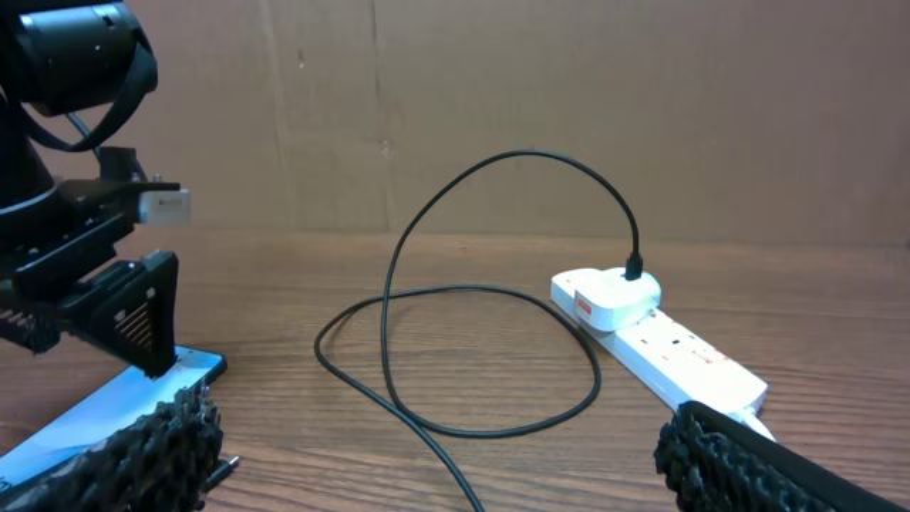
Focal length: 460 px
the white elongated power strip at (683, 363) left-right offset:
right 17.0 centimetres
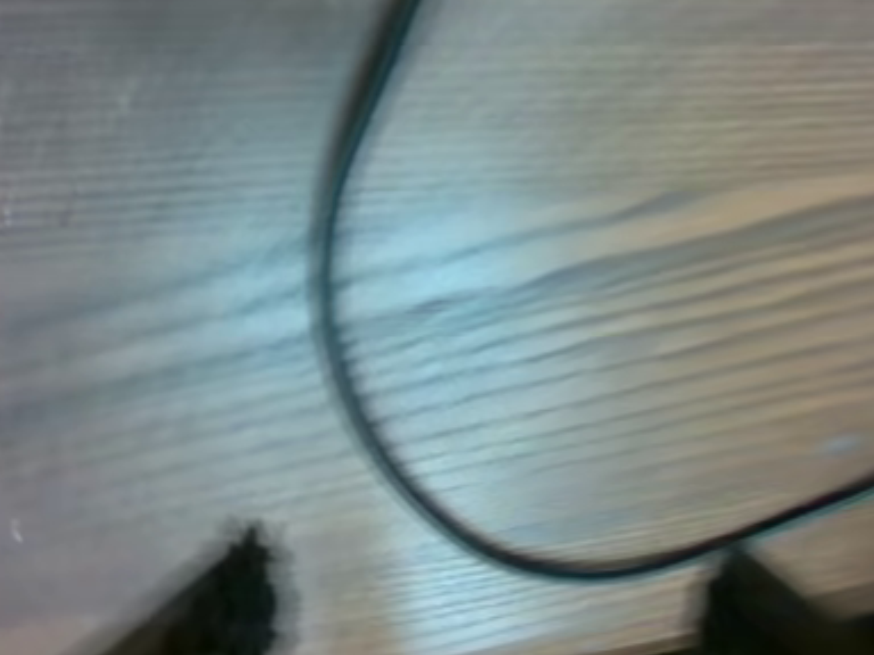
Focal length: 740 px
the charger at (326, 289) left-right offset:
left 4.1 centimetres
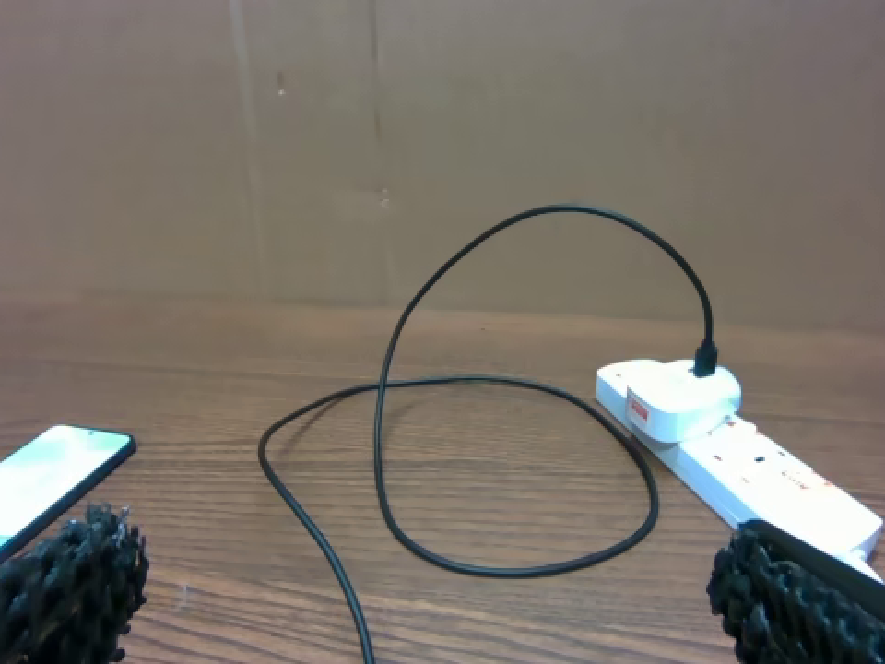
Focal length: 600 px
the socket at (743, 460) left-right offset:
right 18.2 centimetres
